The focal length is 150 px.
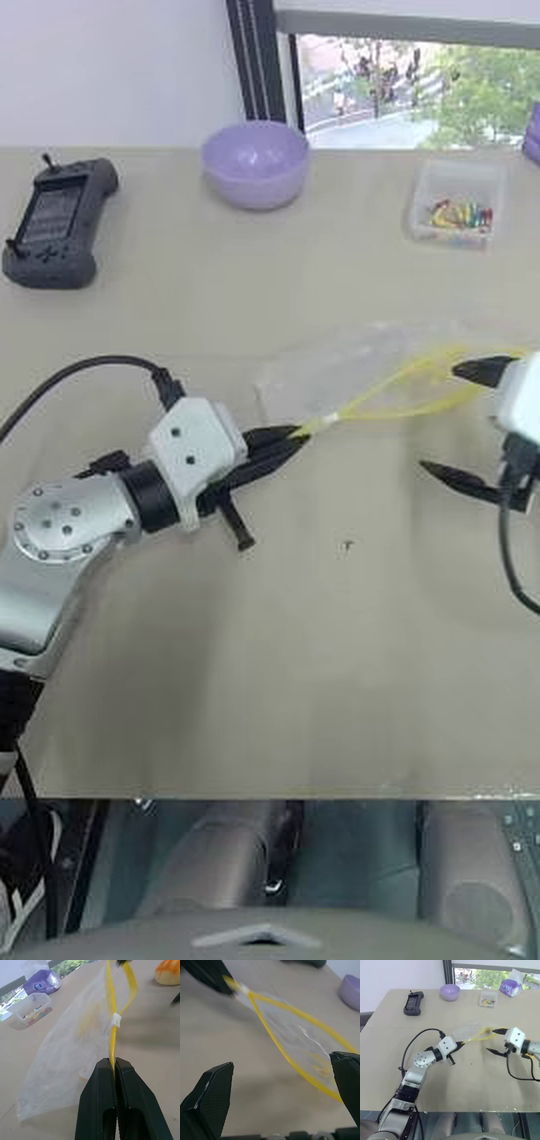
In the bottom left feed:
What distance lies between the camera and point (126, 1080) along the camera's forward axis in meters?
0.069

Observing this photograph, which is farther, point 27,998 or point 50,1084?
point 27,998

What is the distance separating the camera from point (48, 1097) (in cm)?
17.0

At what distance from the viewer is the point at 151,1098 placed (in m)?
0.062

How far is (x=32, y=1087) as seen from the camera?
0.191 m

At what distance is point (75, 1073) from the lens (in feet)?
0.595

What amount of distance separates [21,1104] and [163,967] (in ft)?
1.030

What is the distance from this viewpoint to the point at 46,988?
507 mm

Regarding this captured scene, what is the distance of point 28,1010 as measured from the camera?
0.435 metres

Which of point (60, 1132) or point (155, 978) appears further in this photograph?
point (155, 978)

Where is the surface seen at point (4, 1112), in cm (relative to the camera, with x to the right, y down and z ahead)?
(-10.3, 7.6, 18.2)

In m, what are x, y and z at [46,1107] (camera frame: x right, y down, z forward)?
(-0.047, 0.063, 0.162)

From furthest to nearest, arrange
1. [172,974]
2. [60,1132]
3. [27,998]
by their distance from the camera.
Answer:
[27,998] → [172,974] → [60,1132]

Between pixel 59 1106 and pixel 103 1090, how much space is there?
4.25 inches

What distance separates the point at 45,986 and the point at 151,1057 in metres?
0.459

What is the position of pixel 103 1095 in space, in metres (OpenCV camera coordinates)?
(0.006, 0.019, 0.063)

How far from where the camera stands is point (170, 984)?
26.2 centimetres

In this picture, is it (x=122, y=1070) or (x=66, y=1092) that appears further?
(x=66, y=1092)

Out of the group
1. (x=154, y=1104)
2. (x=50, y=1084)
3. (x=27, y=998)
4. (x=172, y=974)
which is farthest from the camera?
(x=27, y=998)

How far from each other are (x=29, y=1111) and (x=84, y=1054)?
9.2cm

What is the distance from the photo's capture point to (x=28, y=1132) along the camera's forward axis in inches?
5.95

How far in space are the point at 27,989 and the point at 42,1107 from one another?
462 mm

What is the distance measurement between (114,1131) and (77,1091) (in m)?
0.103
